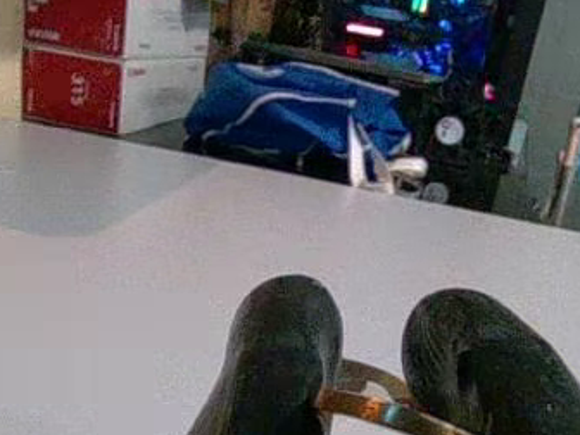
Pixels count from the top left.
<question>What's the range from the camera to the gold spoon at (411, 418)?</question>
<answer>Approximately 0.064 m.</answer>
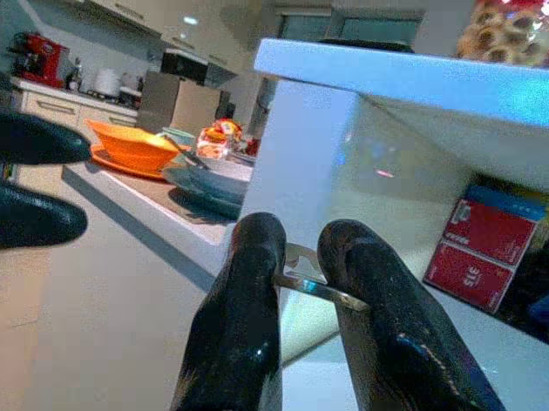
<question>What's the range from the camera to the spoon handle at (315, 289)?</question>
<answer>Approximately 0.069 m.</answer>
